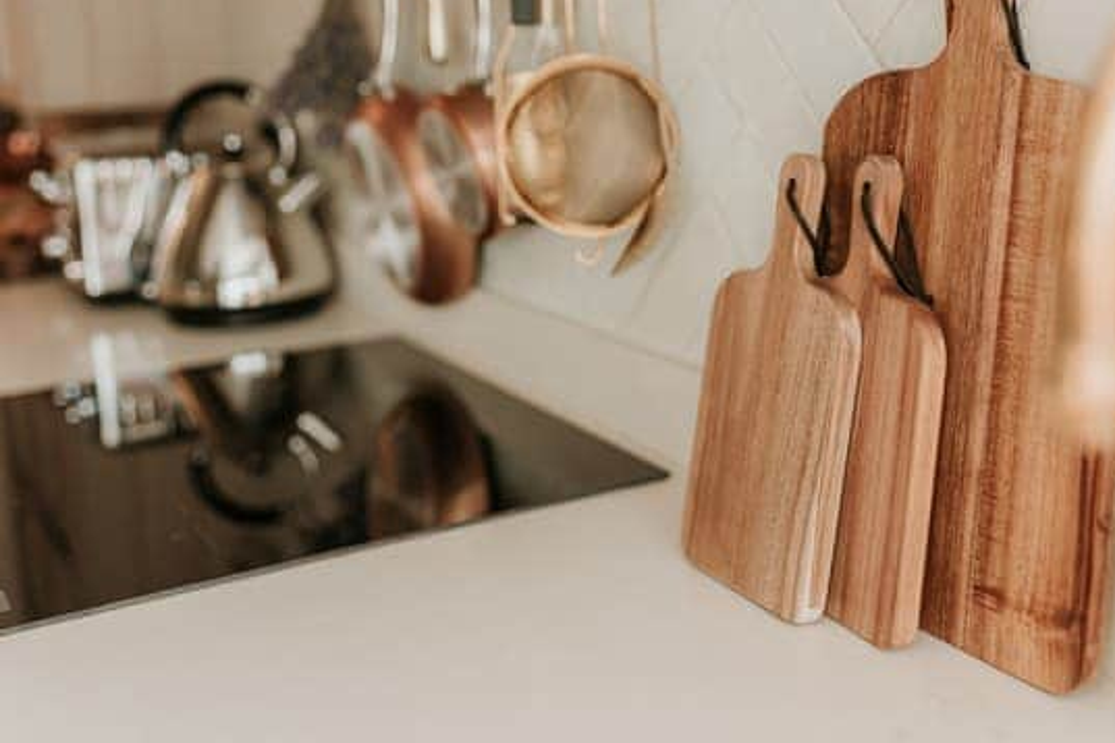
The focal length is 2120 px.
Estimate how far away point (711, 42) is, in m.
1.528
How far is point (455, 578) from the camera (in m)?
1.395
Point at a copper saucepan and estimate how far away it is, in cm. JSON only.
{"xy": [426, 150], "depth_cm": 179.1}
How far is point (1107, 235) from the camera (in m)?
0.944
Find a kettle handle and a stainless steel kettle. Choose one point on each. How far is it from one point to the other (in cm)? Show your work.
Kettle handle: pixel (233, 92), depth: about 210.5 cm
Stainless steel kettle: pixel (239, 218), depth: about 203.9 cm
Offset in the image plane: about 12.8 cm
Depth offset = 210.5 - 203.9 = 6.6 cm
Straight-line distance = sqrt(offset in the image plane^2 + depth offset^2) = sqrt(12.8^2 + 6.6^2) = 14.4 cm
